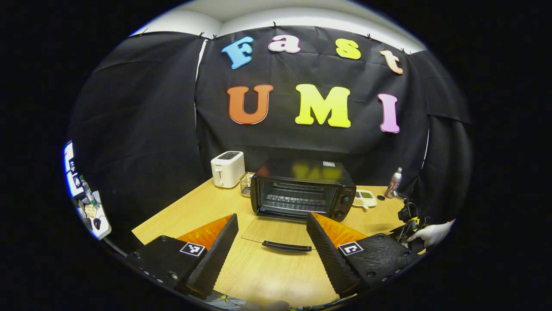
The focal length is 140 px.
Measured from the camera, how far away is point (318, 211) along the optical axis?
44.0 cm

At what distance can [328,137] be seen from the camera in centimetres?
77.2

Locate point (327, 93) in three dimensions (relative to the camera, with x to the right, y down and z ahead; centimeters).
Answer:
(32.4, -46.1, 72.0)

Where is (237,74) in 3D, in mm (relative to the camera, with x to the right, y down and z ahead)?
(-259, -667, 769)

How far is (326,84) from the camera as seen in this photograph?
70.3 centimetres

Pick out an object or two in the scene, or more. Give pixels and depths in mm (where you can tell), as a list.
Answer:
- electric oven (302, 190): 572 mm
- table (267, 276)
- door handle (286, 246): 314 mm

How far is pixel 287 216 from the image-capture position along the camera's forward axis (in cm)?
44.0

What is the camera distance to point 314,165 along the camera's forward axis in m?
0.507

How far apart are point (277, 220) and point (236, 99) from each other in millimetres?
821

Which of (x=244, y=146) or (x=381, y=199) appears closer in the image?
(x=381, y=199)

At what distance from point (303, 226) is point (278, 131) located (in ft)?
2.015

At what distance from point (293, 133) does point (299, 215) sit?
54.7 centimetres

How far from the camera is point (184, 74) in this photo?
611mm

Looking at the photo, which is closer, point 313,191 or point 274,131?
point 313,191

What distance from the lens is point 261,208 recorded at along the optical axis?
471mm

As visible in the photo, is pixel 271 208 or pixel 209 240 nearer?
pixel 209 240

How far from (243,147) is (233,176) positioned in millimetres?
303

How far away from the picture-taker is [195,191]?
0.586 metres
